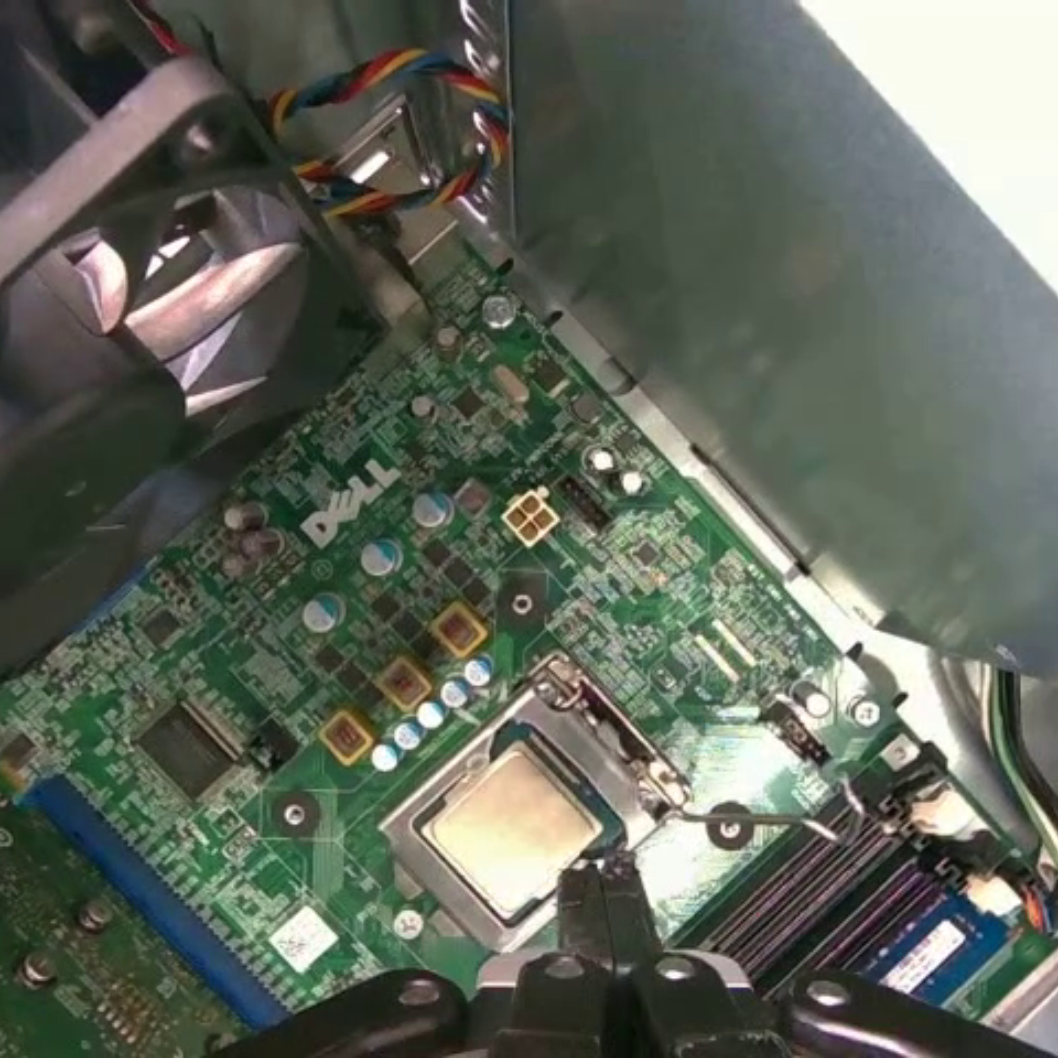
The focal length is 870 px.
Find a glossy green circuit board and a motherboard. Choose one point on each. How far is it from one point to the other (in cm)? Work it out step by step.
Glossy green circuit board: pixel (655, 596), depth ≈ 21.4 cm
Motherboard: pixel (463, 649), depth ≈ 20.5 cm
Offset in the image plane ≈ 4.8 cm
Depth offset = 21.4 - 20.5 = 0.9 cm
Distance = sqrt(offset in the image plane^2 + depth offset^2) = sqrt(4.8^2 + 0.9^2) = 4.9 cm
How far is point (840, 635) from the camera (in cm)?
22.5
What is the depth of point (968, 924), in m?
0.196
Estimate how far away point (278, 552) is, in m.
0.210
